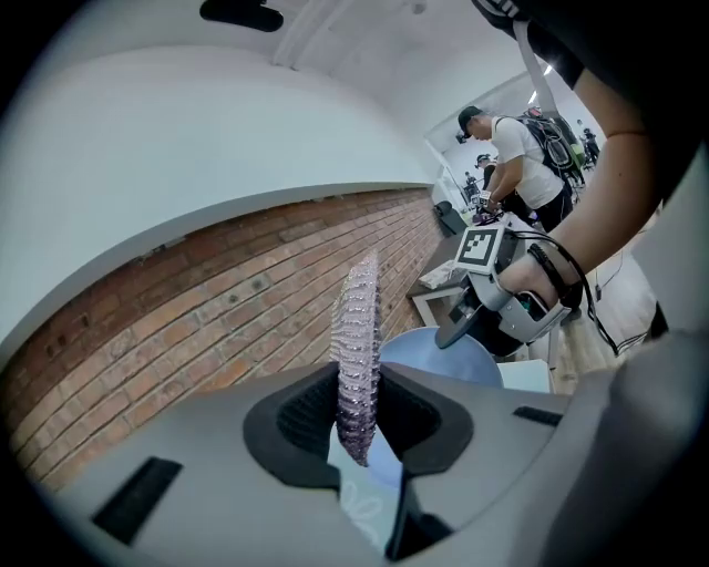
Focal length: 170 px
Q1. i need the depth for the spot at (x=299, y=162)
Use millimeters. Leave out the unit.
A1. 541

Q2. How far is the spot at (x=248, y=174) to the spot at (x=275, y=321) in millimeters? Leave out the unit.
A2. 462

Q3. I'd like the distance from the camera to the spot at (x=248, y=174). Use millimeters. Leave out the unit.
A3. 403

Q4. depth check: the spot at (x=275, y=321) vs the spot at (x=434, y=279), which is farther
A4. spot at (x=434, y=279)

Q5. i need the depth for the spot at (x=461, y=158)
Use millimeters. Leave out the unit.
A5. 3561

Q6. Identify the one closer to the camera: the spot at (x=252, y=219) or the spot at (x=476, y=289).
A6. spot at (x=476, y=289)

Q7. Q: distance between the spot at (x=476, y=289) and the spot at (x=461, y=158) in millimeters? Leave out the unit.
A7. 5566

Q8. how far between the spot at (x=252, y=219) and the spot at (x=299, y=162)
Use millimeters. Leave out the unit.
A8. 281

